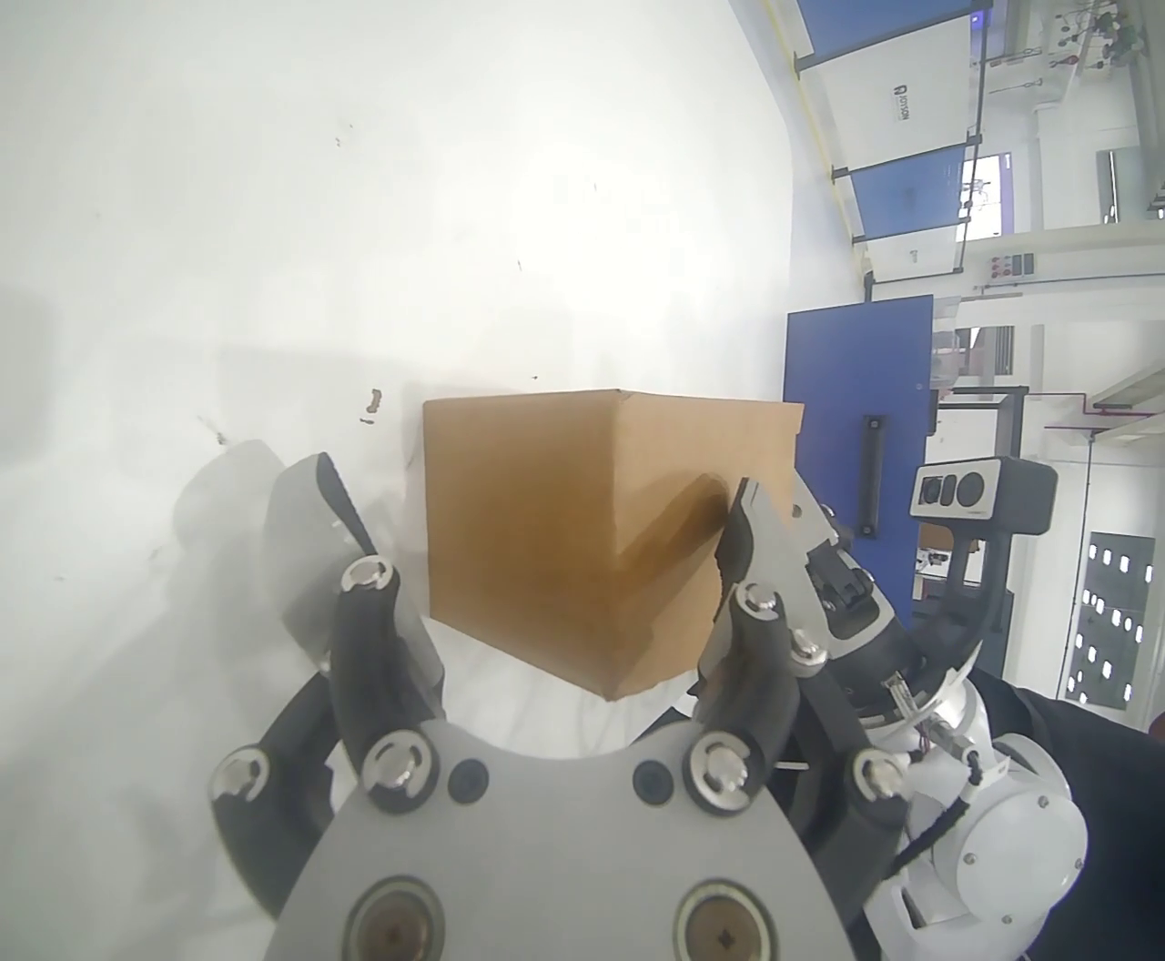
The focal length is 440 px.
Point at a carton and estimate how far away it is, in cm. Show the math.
Location: (565, 526)
Edge pixels: (591, 691), (614, 389)
Apparent span = √((614 − 591)² + (691 − 389)²) = 303 px
Physical span ≈ 7.8 cm
Distance = focal length × physical span / apparent span = 440 × 7.8 / 303 = 11.3 cm
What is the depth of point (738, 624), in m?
0.085
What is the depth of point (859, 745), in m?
0.074
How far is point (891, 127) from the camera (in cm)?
317.6
